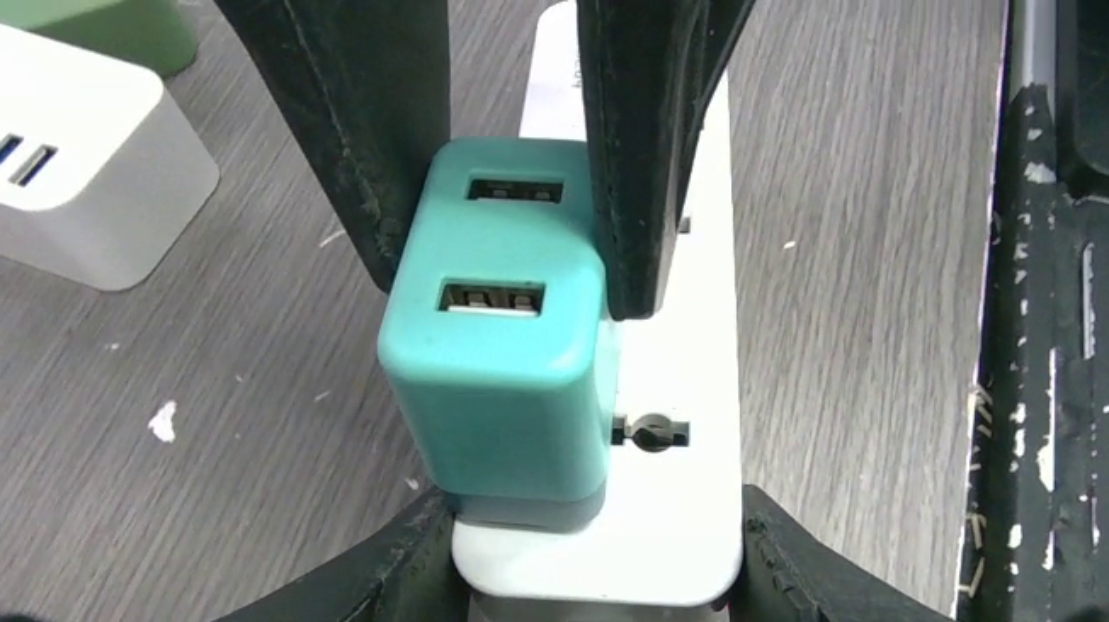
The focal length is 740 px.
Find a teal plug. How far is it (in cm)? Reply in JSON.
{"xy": [500, 332], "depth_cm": 8.3}
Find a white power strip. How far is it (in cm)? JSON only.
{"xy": [50, 162], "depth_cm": 16.8}
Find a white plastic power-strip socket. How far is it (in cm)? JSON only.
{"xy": [636, 573], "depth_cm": 11.7}
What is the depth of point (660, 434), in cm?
12.9
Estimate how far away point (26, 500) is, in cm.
16.6
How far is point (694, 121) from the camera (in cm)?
9.3
